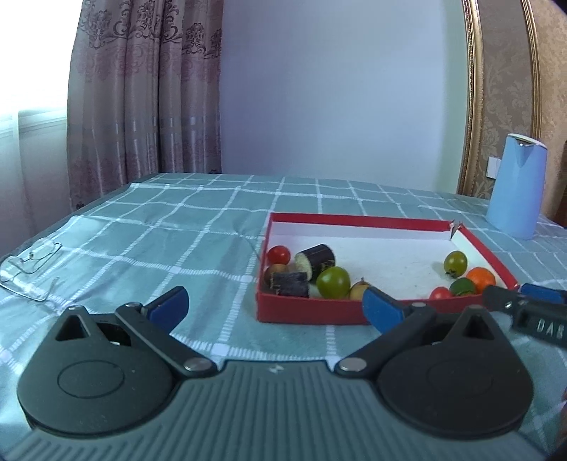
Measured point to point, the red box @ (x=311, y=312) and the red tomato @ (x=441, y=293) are 5.4 inches apart.
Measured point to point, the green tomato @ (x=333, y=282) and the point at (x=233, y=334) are 4.0 inches apart.
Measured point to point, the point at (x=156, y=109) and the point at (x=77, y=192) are 18.0 inches apart.
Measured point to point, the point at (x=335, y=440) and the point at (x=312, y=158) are 48.2 inches apart.
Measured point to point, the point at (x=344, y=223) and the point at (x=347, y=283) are 5.9 inches apart.
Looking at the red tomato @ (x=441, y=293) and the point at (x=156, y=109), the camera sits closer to the red tomato @ (x=441, y=293).
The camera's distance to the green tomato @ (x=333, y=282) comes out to 9.4 inches.
